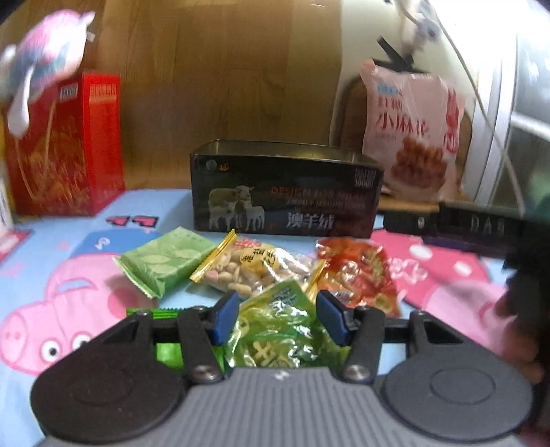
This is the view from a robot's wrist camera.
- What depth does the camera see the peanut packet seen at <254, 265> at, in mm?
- Depth: 185 mm.
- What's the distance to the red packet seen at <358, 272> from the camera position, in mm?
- Roughly 204 mm from the viewpoint.
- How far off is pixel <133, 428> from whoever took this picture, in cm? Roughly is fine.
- Somewhere near 4 cm.
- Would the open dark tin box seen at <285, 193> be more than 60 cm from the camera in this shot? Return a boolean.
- false
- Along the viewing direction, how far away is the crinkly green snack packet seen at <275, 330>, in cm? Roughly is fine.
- The crinkly green snack packet seen at <275, 330> sits about 14 cm away.
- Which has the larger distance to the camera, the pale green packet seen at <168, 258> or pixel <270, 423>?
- Farther: the pale green packet seen at <168, 258>
